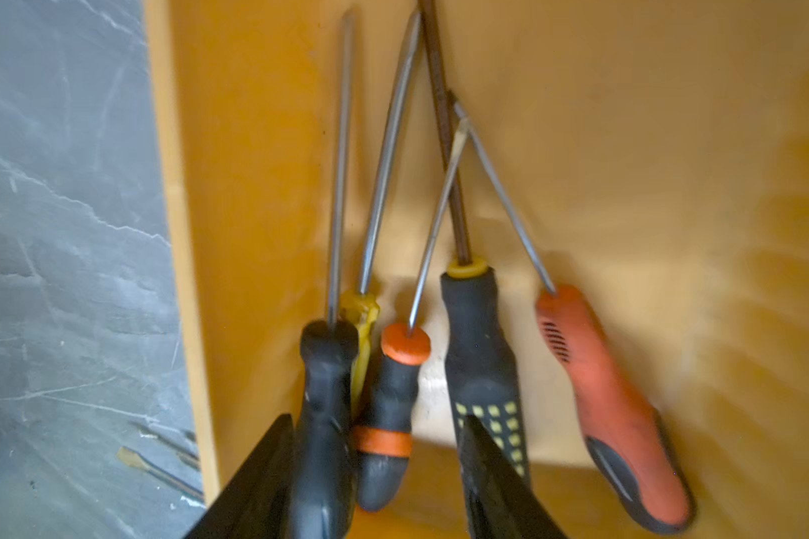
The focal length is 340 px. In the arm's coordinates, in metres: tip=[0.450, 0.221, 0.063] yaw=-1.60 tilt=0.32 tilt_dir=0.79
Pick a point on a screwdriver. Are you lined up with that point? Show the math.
Screwdriver: at (622, 427)
Going straight down, the gripper lands at: (387, 366)
Offset right in the image ≈ 0.078 m
Offset up in the image ≈ -0.010 m
Image right, in the arm's axes = (cos(yaw), sin(yaw)) = (cos(-1.60), sin(-1.60)) = (-0.029, -1.000)
Image up, in the arm's axes = (-sin(yaw), cos(yaw)) = (1.000, -0.029)
Move = offset right × image right + offset up × image up = 0.078 × (-0.029, -1.000) + (-0.010) × (1.000, -0.029) = (-0.012, -0.078) m
New position = tip + move = (0.450, 0.221) + (-0.012, -0.078) = (0.438, 0.143) m
Distance to move = √((-0.012)² + (-0.078)²) = 0.079 m
Lined up (within 0.02 m)? 0.079 ≥ 0.02, so no
